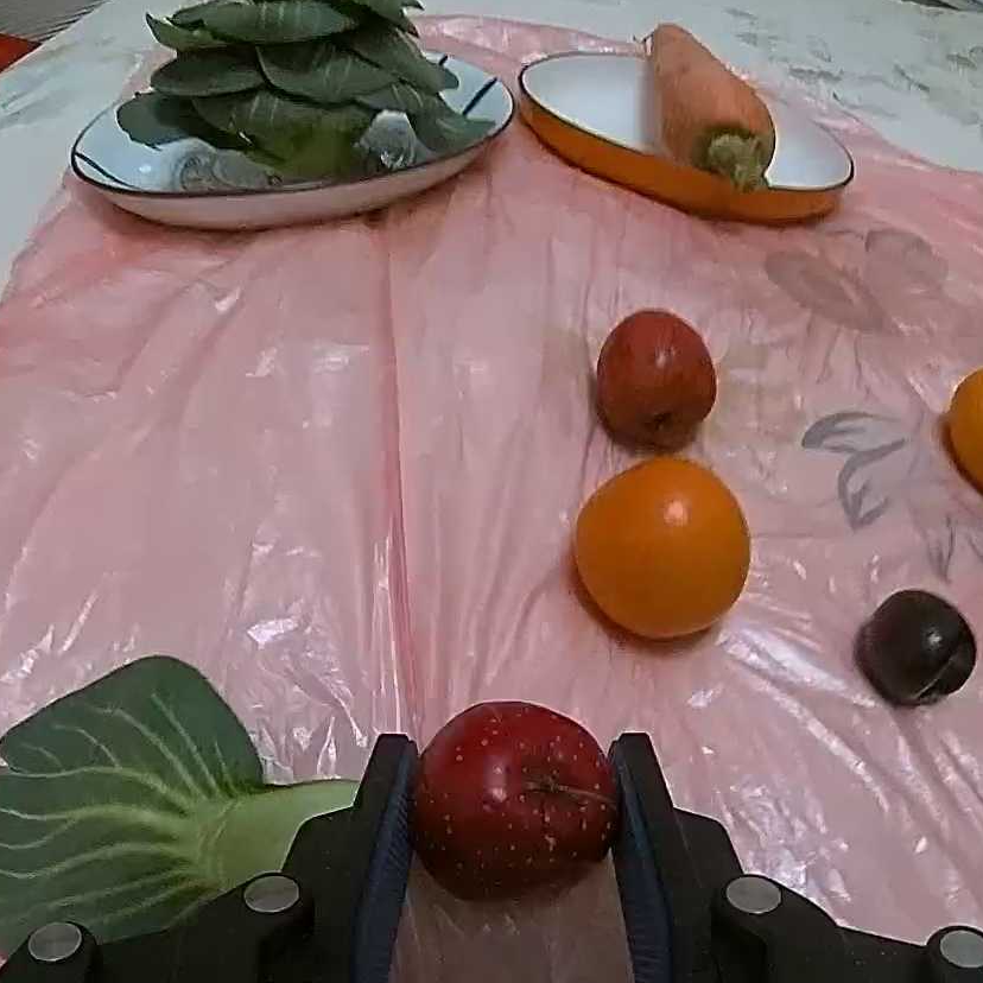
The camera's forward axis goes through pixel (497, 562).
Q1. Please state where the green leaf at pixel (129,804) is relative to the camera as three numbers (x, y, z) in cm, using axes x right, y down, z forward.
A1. (-6.4, 4.0, 10.8)

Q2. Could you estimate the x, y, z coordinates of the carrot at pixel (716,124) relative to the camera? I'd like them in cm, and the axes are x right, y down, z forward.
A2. (8.5, -17.9, 24.5)

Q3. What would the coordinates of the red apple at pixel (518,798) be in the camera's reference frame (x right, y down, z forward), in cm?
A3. (0.2, 3.0, 9.3)

